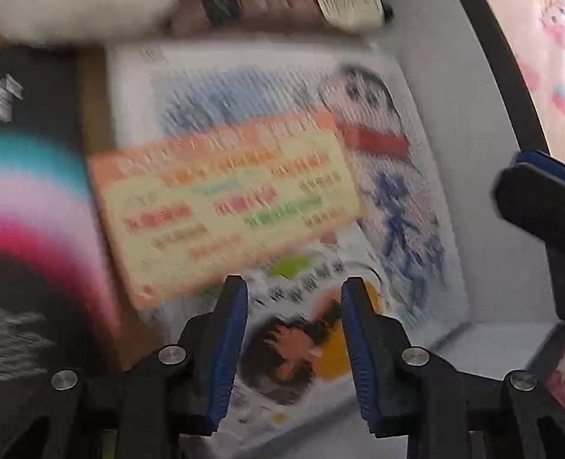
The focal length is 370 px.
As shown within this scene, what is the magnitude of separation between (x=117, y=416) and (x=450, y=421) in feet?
0.249

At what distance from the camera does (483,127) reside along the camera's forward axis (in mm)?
185

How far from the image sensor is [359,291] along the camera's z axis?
11.3 centimetres

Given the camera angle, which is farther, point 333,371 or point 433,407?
point 333,371

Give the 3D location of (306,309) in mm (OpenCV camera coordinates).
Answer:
(11, 37, 166)

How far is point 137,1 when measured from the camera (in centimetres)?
11.8

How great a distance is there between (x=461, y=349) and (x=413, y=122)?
145 millimetres

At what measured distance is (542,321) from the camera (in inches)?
7.08

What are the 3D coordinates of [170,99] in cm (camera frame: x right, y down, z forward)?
(-5.0, -5.6, 14.7)

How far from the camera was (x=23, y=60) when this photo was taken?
11.3 centimetres

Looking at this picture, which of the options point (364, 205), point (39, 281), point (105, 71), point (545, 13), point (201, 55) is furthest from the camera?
point (545, 13)

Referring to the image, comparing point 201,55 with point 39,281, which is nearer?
point 39,281

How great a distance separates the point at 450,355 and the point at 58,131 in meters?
0.228

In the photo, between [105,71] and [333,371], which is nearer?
[105,71]

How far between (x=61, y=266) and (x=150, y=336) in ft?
0.142

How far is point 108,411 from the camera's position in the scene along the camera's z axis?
0.243ft

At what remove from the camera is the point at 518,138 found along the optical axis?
168 millimetres

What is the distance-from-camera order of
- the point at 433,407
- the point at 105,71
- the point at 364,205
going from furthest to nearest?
the point at 364,205
the point at 105,71
the point at 433,407

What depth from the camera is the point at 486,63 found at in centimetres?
16.9

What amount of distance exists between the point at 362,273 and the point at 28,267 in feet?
0.502

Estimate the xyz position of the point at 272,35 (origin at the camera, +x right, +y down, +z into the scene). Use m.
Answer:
(-0.006, -0.104, 0.175)

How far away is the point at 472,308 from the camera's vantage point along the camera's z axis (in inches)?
8.76

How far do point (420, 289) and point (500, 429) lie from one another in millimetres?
140
